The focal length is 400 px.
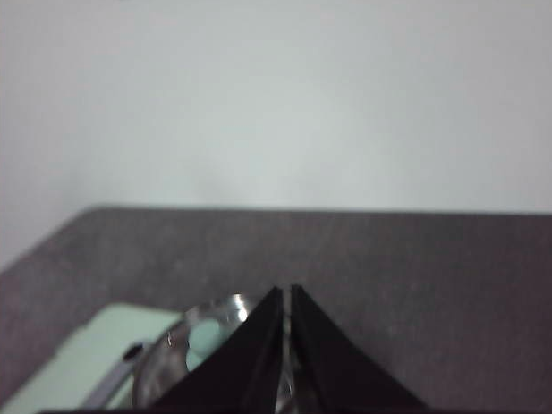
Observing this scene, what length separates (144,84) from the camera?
32.34 inches

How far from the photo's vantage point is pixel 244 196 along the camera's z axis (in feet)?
2.912

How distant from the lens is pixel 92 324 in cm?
53.8

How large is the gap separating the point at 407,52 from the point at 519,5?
0.150 metres

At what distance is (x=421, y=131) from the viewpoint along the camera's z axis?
657 millimetres

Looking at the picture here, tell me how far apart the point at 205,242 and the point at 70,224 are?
1.421ft

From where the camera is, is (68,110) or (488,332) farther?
(68,110)

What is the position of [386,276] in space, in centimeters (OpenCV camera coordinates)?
(17.0, 10.8, 62.0)

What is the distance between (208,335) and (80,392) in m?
0.204

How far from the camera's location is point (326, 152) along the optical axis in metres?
0.751

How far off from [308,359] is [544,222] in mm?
699

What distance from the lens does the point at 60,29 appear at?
2.701ft

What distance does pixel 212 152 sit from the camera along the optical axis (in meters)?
0.852

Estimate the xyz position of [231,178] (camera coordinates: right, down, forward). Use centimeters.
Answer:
(-9.7, -6.2, 87.2)

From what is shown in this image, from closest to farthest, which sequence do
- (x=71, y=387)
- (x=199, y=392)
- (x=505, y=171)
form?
(x=199, y=392)
(x=71, y=387)
(x=505, y=171)

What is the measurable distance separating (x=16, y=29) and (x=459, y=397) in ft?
3.420

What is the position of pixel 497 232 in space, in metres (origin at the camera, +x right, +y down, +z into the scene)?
(0.358, 0.040, 0.647)

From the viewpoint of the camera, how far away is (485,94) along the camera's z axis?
1.941ft

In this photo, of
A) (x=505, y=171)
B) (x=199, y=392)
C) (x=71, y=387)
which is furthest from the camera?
(x=505, y=171)

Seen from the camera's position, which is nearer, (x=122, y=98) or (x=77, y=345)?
(x=77, y=345)

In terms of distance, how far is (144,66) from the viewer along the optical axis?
799 mm

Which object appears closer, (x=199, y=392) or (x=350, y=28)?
(x=199, y=392)

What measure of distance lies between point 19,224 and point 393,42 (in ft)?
4.023
